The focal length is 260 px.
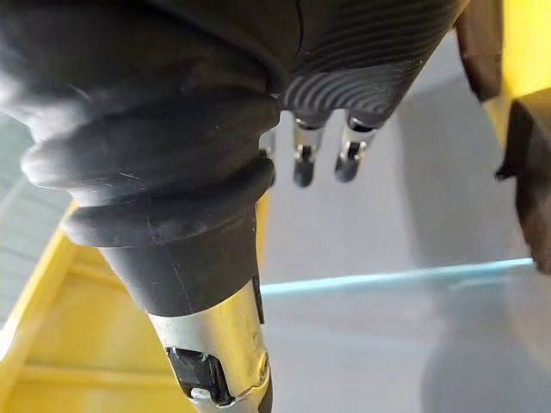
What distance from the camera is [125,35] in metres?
0.04

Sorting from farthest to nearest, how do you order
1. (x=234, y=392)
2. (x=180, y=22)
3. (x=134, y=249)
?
(x=234, y=392) → (x=134, y=249) → (x=180, y=22)

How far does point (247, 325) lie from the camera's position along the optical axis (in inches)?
3.54

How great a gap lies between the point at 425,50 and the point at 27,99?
92 millimetres

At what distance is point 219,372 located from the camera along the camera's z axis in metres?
0.09

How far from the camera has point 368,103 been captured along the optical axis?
0.298 feet

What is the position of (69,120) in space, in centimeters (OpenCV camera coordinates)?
(-3.7, -1.8, 4.8)

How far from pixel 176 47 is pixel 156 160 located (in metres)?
0.02

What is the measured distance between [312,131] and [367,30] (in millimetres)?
100

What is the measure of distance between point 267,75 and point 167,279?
0.188 feet

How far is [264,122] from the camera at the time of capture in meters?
0.06

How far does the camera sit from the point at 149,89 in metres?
0.05

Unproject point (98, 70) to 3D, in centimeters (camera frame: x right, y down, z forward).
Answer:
(-2.8, -2.4, 4.2)

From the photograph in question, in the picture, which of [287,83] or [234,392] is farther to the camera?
[234,392]

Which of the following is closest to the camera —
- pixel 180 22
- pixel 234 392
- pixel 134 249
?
pixel 180 22

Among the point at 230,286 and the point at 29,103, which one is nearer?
the point at 29,103

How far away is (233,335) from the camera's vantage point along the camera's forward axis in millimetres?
88

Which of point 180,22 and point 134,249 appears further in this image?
point 134,249

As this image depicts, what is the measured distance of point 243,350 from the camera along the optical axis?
93 millimetres

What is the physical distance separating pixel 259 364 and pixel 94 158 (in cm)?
9.2

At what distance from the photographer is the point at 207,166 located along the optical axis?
0.06 m

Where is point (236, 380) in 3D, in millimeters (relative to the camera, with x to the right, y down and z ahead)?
(-12, 61, 97)

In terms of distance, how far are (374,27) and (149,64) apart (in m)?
0.05
